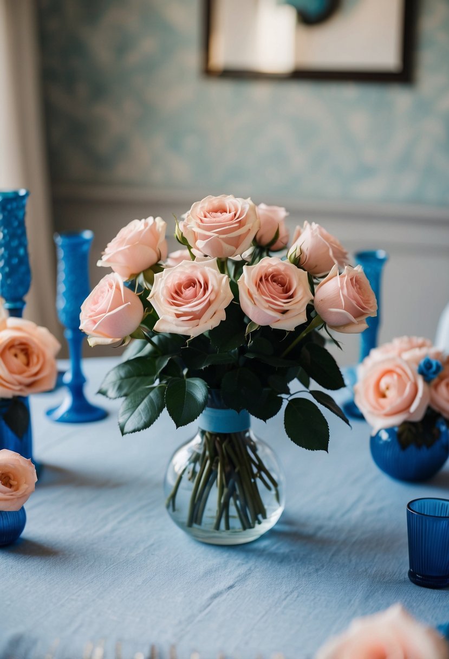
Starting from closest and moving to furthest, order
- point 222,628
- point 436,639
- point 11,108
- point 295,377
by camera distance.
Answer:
point 436,639, point 222,628, point 295,377, point 11,108

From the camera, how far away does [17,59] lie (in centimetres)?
255

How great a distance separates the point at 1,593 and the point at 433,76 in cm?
248

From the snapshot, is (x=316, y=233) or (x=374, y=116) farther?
(x=374, y=116)

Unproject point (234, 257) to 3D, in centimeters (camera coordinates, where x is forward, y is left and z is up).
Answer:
(92, -1, 9)

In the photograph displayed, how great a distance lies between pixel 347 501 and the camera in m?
1.07

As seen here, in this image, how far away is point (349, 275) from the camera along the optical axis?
2.72 feet

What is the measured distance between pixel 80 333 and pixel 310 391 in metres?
0.59

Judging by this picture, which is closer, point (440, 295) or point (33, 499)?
point (33, 499)

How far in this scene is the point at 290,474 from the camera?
1.17 m

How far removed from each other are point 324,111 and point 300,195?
0.33 metres

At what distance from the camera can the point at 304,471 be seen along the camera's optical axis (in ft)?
3.85

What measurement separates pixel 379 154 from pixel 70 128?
1234mm

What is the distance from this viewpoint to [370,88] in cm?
271

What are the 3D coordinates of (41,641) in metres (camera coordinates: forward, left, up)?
(0.73, 0.19, -0.32)

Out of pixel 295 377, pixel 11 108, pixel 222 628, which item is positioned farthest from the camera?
pixel 11 108

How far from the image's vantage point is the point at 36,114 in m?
2.67

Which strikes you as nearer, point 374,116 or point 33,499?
point 33,499

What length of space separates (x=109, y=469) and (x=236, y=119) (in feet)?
6.38

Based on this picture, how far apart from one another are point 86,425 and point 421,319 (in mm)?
1879

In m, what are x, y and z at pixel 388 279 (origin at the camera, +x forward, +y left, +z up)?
(2.84, -0.66, 0.20)

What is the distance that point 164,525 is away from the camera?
38.7 inches

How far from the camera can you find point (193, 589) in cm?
83
